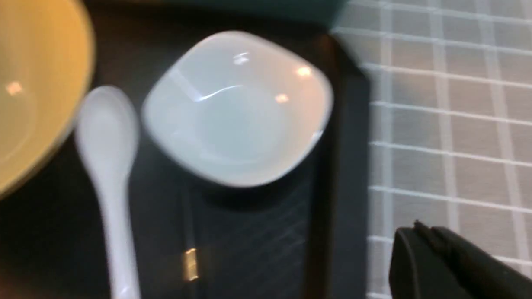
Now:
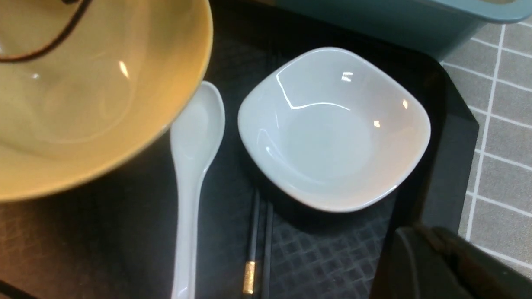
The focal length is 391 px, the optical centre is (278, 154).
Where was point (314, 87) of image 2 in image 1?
[219, 72]
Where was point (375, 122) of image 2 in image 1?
[281, 96]
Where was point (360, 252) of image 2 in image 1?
[291, 218]
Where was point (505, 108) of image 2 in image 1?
[403, 58]
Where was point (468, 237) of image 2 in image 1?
[384, 182]
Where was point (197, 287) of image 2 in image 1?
[139, 288]
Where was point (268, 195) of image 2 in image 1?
[194, 185]
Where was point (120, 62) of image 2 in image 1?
[11, 84]
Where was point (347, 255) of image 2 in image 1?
[280, 223]
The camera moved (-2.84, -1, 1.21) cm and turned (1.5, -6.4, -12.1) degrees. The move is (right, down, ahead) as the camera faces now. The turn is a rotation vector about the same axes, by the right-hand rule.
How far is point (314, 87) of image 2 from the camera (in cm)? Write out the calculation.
Match in image 1: (219, 72)
Lens distortion: small
Without the rotation = (219, 72) rotated by (-1.5, 6.4, 12.1) degrees = (280, 77)
Disparity in x = 280 - 314 = -34 px
Pixels from centre = 280 - 278 = 2 px
Depth = (focal length * move right - pixels from centre * move ahead) / disparity = (391 * (-2.84) - 2 * 1.21) / (-34) = (-1110.44 - 2.42) / (-34) = -1112.86 / (-34) = 32.7 cm
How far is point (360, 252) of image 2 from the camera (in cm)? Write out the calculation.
Match in image 1: (291, 218)
Lens distortion: small
Without the rotation = (291, 218) rotated by (-1.5, 6.4, 12.1) degrees = (320, 235)
Disparity in x = 320 - 360 = -40 px
Pixels from centre = 320 - 278 = 42 px
Depth = (focal length * move right - pixels from centre * move ahead) / disparity = (391 * (-2.84) - 42 * 1.21) / (-40) = (-1110.44 - 50.82) / (-40) = -1161.26 / (-40) = 29.0 cm
